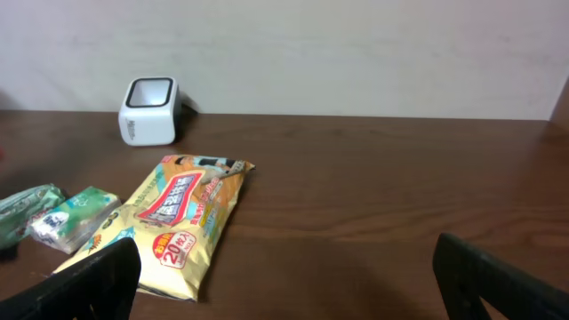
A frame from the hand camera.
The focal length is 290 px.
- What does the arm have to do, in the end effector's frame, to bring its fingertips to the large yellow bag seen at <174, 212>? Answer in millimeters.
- Left by 112 millimeters; down by 103 millimeters; forward by 174 millimeters
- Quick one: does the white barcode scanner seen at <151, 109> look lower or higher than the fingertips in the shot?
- Higher
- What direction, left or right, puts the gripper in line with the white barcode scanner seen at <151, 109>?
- Left
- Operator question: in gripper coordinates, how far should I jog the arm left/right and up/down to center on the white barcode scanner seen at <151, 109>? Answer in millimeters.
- Left by 212 millimeters; down by 49 millimeters
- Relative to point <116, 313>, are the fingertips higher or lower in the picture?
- Higher
